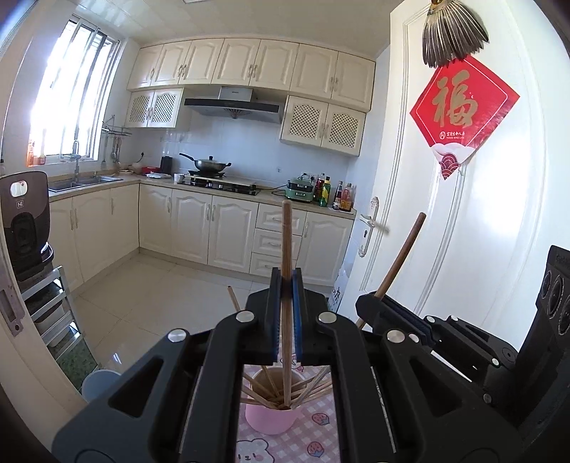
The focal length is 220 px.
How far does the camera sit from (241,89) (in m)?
1.72

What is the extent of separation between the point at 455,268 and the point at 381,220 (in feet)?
1.23

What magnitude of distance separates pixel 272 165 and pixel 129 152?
1.75m

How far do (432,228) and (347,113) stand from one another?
1671 millimetres

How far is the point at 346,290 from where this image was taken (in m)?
0.94

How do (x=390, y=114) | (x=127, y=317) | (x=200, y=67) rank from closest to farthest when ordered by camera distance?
(x=390, y=114) → (x=127, y=317) → (x=200, y=67)

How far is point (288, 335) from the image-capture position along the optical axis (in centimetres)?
11.1

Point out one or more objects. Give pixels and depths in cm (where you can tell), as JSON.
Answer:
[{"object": "checked tabletop", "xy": [310, 442]}, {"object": "wooden chopstick", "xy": [286, 249], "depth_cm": 13.3}]

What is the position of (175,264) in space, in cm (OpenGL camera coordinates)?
(-107.3, -43.1, -188.8)

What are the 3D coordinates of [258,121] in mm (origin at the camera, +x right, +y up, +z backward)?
(-296, 1010, -2114)

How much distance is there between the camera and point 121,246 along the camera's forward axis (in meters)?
1.57

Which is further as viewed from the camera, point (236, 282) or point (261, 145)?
point (261, 145)

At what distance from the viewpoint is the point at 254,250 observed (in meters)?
1.87

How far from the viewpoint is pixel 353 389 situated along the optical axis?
4.5cm

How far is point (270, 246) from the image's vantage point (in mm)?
1861

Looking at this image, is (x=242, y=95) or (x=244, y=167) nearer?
(x=242, y=95)

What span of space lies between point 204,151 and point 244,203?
0.91m

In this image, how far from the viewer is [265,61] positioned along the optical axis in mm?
1611
